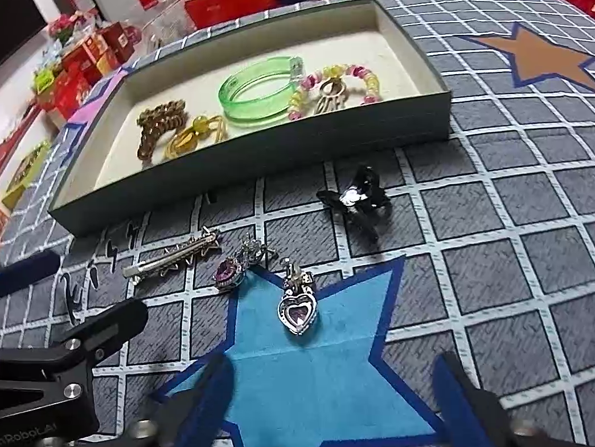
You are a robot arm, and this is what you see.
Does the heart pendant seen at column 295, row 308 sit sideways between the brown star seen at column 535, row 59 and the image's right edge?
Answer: no
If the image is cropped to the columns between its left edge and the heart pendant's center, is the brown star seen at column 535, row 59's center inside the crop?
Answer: no
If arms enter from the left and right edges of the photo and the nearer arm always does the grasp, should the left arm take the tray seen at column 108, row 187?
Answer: yes
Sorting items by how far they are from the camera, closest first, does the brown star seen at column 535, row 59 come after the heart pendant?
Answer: yes
